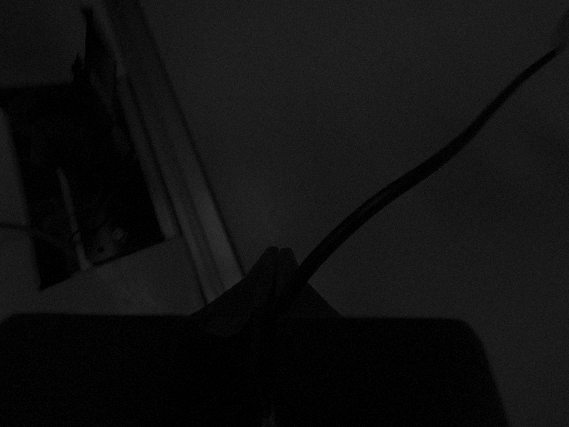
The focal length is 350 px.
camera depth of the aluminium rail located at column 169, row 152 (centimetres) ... 36.7
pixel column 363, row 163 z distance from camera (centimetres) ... 37.1
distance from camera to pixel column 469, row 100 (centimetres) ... 41.2
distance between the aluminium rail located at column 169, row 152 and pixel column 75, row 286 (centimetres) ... 15.6
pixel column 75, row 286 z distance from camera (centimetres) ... 30.1
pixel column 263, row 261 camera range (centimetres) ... 12.2
